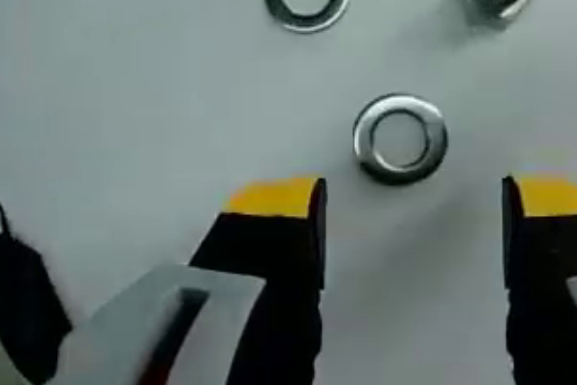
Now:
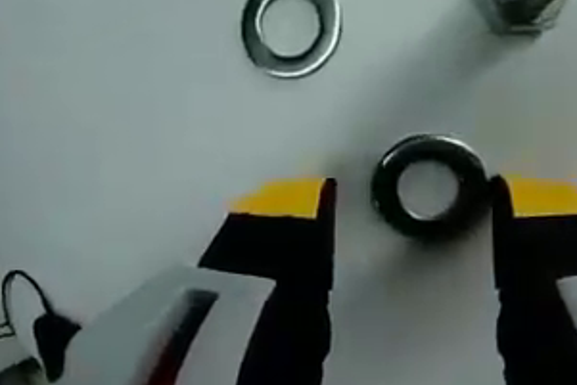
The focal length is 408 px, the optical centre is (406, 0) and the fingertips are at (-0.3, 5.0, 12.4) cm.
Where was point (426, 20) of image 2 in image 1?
[418, 2]
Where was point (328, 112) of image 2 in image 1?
[330, 71]
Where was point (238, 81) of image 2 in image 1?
[257, 33]
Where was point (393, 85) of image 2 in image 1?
[386, 49]
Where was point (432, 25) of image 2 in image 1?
[421, 7]
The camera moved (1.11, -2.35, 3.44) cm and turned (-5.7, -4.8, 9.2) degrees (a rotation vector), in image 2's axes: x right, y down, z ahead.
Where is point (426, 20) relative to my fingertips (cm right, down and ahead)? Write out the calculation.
In image 1: (418, 2)
Lens distortion: small
Without the rotation = (418, 2) rotated by (5.7, 4.8, -9.2) degrees = (449, -43)
Disparity in y = -43 - 20 = -63 px
Pixels from centre = -43 - 0 = -43 px
Depth = (focal length * move down - pixels from centre * move ahead) / disparity = (408 * (-2.35) - (-43) * 3.44) / (-63) = (-958.8 - (-147.92)) / (-63) = -810.88 / (-63) = 12.9 cm
Right of the camera = (x - centre x) * depth / focal length = (426 - 406) * 12.9 / 408 = 0.6 cm
Down from the camera = (y - centre y) * depth / focal length = (20 - 0) * 12.9 / 408 = 0.6 cm
Offset = (right, down, depth) - fingertips = (0.6, 0.6, 12.9) - (-0.3, 5.0, 12.4) = (0.9, -4.4, 0.5) cm
Between the fingers? no
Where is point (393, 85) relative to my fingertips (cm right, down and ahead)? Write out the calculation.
In image 1: (386, 49)
Lens distortion: small
Without the rotation = (386, 49) rotated by (5.7, 4.8, -9.2) degrees = (425, 8)
Disparity in y = 8 - 85 = -77 px
Pixels from centre = 8 - 0 = 8 px
Depth = (focal length * move down - pixels from centre * move ahead) / disparity = (408 * (-2.35) - 8 * 3.44) / (-77) = (-958.8 - 27.52) / (-77) = -986.32 / (-77) = 12.8 cm
Right of the camera = (x - centre x) * depth / focal length = (393 - 406) * 12.8 / 408 = -0.4 cm
Down from the camera = (y - centre y) * depth / focal length = (85 - 0) * 12.8 / 408 = 2.7 cm
Offset = (right, down, depth) - fingertips = (-0.4, 2.7, 12.8) - (-0.3, 5.0, 12.4) = (-0.1, -2.3, 0.4) cm
Between the fingers? no
